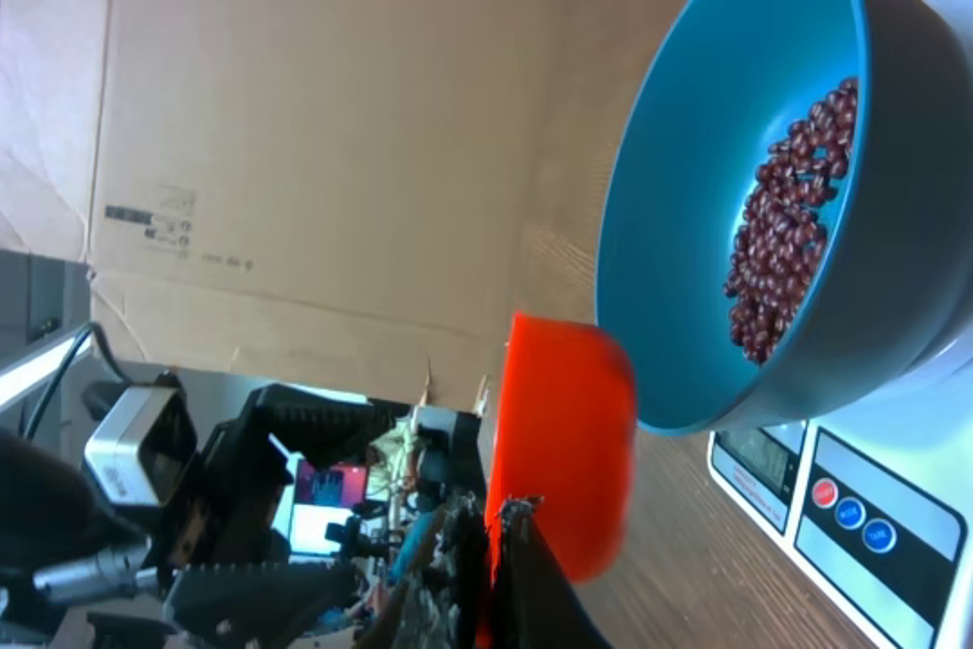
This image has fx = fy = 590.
Operator: how to center the jaws on the bowl at pixel (754, 56)? left or right, up or down, how much
(Unit: centimeters) Number only. Positive means left and down.
Robot: [-10.2, -7.1]
Operator: What is the separation between the fingertips and the white scale at pixel (891, 489)? (Unit: centimeters) Number only.
Robot: 17.3
Operator: Robot, how far forward along the tool axis is the bowl at pixel (754, 56) from your fingertips? (Unit: centimeters) Number only.
Robot: 18.8
